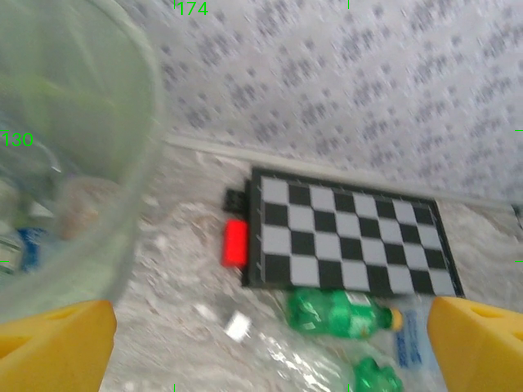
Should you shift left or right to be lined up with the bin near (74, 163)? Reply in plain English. For the bin near (74, 163), it's left.
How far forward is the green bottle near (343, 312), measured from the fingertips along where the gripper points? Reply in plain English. Still 24 centimetres.
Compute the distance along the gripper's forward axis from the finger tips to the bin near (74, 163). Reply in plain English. Still 29 centimetres.
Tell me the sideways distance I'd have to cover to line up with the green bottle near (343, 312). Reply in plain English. I'd say 10 centimetres right.
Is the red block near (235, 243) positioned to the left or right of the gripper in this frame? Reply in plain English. From what I can see, left.
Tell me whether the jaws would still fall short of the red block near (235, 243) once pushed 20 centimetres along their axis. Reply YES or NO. YES
